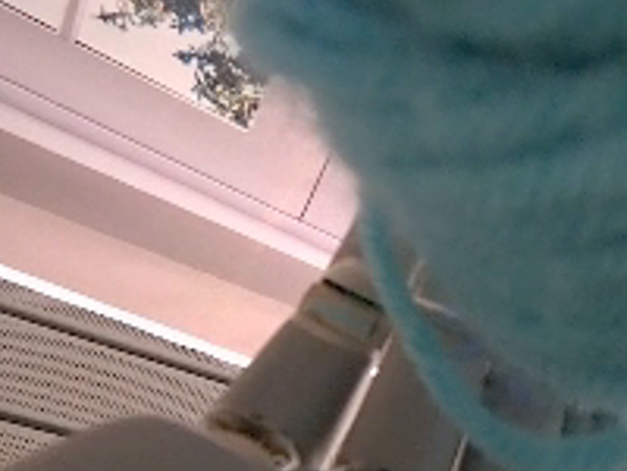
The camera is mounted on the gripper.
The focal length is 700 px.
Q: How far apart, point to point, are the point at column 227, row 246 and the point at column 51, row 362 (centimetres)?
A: 98.9
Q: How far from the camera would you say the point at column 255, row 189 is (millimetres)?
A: 609
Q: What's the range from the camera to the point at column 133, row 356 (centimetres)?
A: 156.6
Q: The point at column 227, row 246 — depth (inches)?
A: 25.3
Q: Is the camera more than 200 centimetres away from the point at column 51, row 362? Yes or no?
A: no
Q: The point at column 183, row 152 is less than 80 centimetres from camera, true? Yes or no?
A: yes
